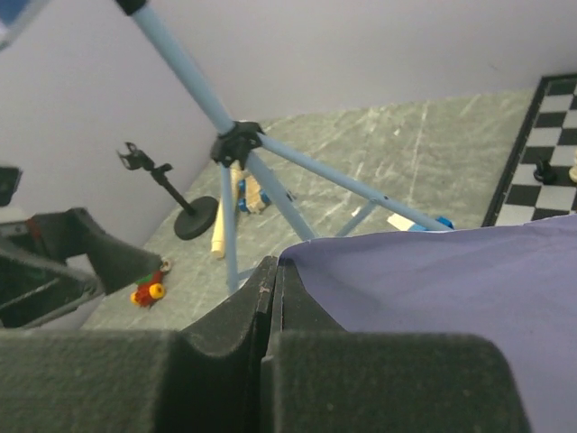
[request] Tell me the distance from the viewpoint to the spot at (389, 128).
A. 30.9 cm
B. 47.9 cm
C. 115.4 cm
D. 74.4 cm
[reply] D
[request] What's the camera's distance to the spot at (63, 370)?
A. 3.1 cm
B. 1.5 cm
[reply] A
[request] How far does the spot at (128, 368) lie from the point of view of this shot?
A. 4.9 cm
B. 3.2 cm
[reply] B
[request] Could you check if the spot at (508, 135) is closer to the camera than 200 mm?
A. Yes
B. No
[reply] B
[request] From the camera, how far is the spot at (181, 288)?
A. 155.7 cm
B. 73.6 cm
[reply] B
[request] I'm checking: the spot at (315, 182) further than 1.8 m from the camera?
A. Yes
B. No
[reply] B
